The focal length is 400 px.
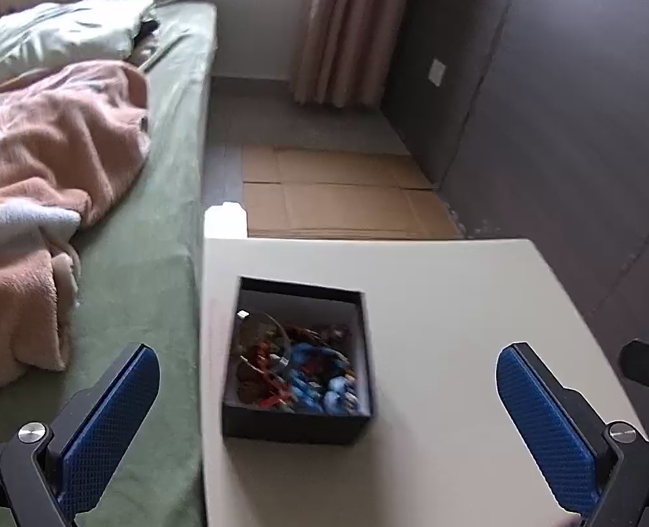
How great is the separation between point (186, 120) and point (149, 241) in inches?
12.02

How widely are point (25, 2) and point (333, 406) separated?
1925mm

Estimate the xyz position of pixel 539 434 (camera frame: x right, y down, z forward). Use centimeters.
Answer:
(5.2, 4.3, 8.3)

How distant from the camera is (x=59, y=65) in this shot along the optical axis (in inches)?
22.47

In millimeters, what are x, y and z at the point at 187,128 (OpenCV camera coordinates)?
(-224, -216, 603)

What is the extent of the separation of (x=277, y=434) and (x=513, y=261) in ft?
1.246

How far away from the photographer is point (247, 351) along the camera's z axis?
30.3cm

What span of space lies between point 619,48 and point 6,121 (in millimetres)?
1096

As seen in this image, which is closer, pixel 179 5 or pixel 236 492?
pixel 236 492

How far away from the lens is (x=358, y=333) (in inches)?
12.69

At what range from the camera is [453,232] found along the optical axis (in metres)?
1.268

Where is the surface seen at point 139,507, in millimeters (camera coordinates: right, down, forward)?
(-128, 175, 225)

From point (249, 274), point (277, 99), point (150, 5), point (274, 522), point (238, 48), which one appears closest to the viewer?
point (274, 522)

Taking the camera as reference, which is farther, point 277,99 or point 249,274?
point 277,99

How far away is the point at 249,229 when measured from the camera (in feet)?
3.660

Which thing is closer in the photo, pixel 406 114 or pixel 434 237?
pixel 434 237

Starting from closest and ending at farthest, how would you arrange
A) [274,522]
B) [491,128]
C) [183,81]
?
[274,522] < [183,81] < [491,128]

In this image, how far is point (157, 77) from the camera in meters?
0.714

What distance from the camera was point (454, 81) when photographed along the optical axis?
1246mm

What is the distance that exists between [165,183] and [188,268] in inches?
5.93

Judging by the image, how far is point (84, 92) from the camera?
0.466m

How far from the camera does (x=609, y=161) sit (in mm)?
690

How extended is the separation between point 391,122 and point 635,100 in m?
1.255
